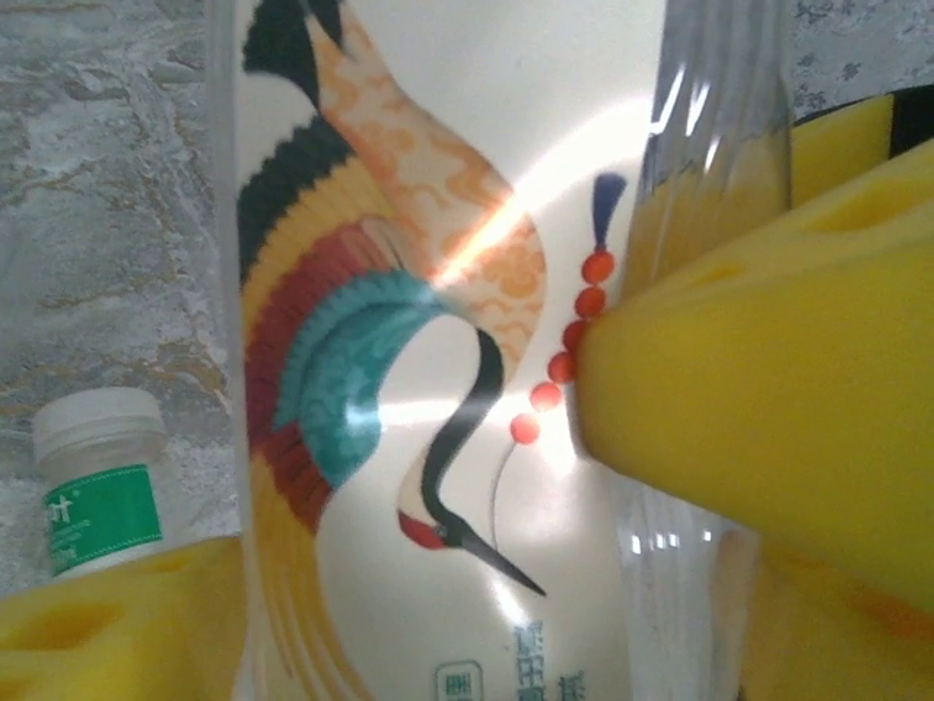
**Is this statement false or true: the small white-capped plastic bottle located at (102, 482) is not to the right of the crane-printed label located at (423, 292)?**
True

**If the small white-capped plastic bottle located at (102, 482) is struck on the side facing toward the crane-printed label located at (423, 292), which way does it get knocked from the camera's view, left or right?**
Left

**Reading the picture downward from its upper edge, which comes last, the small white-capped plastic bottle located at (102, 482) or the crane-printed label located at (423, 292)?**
The small white-capped plastic bottle

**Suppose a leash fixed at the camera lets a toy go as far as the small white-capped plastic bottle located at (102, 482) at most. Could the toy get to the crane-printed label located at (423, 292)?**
Yes

